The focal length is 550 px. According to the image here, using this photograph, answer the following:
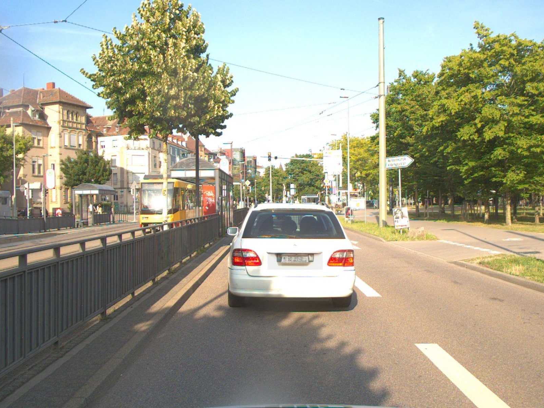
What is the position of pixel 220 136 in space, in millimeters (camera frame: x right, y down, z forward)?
(-1277, -1606, 13652)

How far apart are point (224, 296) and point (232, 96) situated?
254 inches

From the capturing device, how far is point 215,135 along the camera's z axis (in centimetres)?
1359

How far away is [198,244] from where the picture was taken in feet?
48.8

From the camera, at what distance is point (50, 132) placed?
261 ft

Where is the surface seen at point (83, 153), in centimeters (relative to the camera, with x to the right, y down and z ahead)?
(-2504, -635, 7314)

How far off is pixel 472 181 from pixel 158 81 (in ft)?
72.7

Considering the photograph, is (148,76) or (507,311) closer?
(507,311)

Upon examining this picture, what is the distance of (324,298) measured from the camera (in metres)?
6.86

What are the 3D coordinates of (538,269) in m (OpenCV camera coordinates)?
(5.50, 1.29, 11.27)

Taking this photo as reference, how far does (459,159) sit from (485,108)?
4560mm

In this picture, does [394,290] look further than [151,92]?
No

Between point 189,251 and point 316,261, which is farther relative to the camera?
point 189,251

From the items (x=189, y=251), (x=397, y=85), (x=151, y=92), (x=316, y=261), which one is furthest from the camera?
(x=397, y=85)

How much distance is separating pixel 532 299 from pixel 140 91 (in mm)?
9016

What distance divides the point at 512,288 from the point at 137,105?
28.5 ft

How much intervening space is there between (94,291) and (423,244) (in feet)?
50.0

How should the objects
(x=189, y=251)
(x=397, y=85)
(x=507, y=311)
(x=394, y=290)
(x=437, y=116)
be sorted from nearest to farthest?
(x=507, y=311)
(x=394, y=290)
(x=189, y=251)
(x=437, y=116)
(x=397, y=85)

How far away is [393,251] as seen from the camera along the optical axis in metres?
17.4

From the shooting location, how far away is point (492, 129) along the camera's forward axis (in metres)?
25.7

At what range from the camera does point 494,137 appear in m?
29.0

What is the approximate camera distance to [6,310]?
4.03 m

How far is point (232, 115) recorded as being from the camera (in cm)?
1362
